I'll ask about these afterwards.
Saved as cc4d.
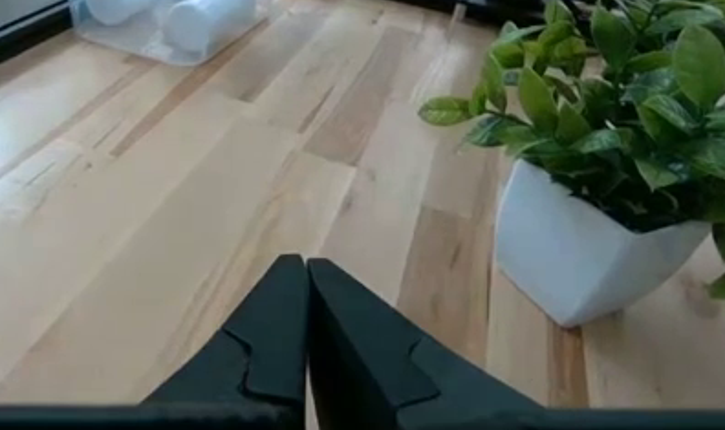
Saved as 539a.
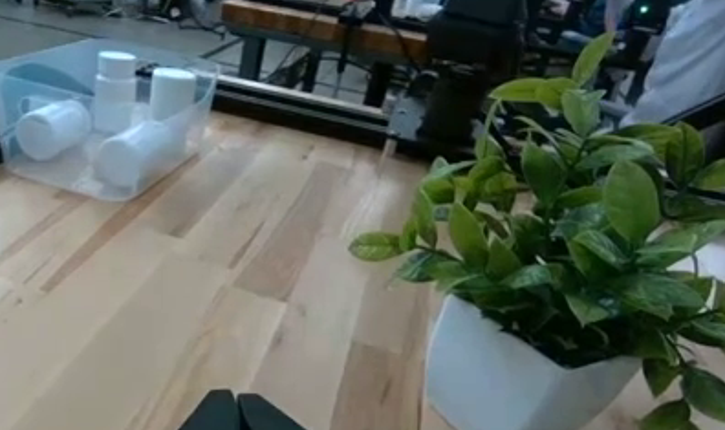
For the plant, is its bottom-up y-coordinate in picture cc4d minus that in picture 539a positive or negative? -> positive
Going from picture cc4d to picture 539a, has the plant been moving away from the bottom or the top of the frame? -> the top
